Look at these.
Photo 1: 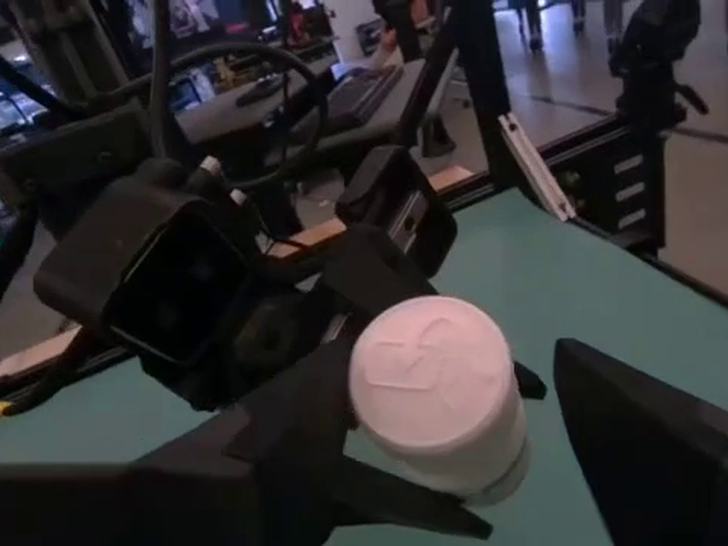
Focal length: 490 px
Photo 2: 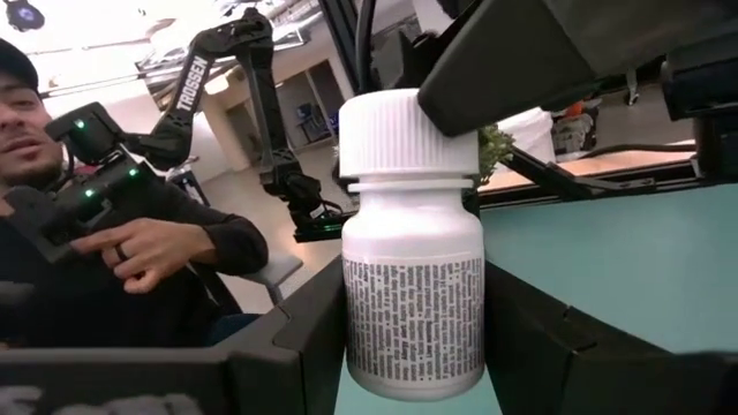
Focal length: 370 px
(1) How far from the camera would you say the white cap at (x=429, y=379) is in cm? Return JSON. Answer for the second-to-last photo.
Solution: {"value_cm": 9.4}
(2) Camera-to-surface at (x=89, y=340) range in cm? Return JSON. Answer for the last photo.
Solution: {"value_cm": 48.6}
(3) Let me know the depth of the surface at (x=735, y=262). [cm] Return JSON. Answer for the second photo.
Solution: {"value_cm": 27.6}
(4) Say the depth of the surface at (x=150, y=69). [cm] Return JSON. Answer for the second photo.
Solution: {"value_cm": 395.9}
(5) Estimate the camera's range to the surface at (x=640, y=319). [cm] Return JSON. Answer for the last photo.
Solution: {"value_cm": 26.3}
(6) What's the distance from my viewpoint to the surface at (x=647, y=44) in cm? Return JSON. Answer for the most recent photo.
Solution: {"value_cm": 6.8}
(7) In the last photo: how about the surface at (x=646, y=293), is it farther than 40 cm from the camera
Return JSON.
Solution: {"value": false}
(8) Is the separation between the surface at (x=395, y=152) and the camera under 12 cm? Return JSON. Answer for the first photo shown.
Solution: {"value": false}
